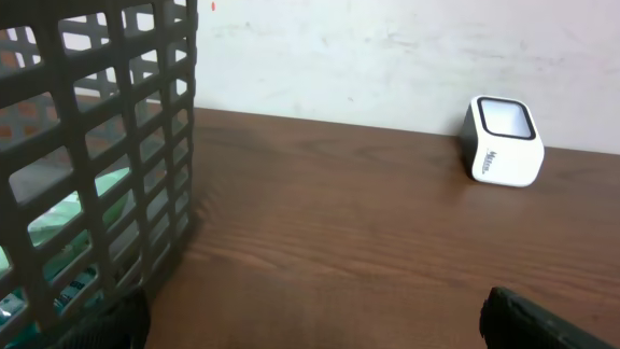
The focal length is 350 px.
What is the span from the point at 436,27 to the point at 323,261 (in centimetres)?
39.3

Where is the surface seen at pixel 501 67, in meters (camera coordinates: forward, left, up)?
(0.535, -0.294, 0.165)

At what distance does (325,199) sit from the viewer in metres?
0.416

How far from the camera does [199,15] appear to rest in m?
0.542

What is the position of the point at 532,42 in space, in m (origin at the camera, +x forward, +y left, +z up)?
(0.514, -0.329, 0.195)

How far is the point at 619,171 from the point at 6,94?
2.332 ft

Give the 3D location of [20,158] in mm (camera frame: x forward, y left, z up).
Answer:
(123, 102, 5)

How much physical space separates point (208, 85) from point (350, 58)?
24.2cm

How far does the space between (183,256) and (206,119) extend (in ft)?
1.013

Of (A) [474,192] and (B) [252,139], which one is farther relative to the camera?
(B) [252,139]

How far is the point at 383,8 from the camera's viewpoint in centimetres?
51.2

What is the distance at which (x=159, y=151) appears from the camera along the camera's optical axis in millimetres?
228

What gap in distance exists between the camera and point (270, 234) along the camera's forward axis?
0.356 m

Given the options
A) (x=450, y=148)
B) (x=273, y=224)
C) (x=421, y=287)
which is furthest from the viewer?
(x=450, y=148)

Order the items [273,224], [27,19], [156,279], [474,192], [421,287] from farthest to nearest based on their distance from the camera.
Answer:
[474,192], [273,224], [421,287], [156,279], [27,19]

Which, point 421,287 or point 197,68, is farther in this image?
point 197,68

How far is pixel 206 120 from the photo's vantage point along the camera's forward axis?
1.886 feet

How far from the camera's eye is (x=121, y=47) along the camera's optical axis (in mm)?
162

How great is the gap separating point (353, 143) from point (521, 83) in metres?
0.281

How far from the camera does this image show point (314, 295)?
296 mm

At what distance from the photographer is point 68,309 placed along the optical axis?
0.562 ft

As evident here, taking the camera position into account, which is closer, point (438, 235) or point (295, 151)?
point (438, 235)
